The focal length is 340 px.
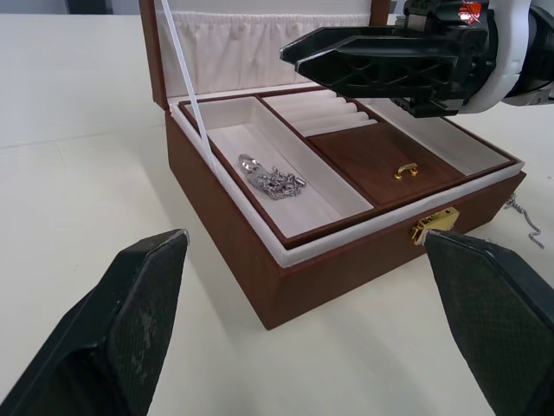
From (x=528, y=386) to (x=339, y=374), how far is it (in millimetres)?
132

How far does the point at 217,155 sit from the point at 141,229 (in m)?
0.08

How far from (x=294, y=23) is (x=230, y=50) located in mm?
66

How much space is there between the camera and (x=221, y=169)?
20.1 centimetres

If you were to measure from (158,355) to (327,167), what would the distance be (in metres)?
0.16

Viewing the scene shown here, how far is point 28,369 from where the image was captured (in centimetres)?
5.4

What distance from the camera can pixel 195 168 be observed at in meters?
0.23

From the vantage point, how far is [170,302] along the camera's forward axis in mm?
87

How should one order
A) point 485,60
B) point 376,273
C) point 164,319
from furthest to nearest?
point 376,273 → point 485,60 → point 164,319

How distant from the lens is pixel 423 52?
15.0cm

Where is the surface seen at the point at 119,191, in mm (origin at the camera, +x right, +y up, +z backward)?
(-127, 14, -271)

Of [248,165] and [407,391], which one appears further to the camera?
[248,165]

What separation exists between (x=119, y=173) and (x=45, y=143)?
0.09 metres

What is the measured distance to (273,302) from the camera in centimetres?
17.5

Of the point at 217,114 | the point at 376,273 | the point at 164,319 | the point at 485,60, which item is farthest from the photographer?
the point at 217,114

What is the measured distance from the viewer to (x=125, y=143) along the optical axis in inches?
12.50

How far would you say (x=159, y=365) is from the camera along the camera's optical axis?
0.08 metres

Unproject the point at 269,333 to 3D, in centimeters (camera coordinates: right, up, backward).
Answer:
(-0.5, -7.1, -19.4)

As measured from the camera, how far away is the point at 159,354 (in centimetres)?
7.7

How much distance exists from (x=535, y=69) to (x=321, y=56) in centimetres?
11.8

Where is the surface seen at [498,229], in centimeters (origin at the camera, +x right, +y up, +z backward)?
(18.6, -1.7, -28.7)

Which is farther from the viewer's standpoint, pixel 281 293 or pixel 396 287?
pixel 396 287
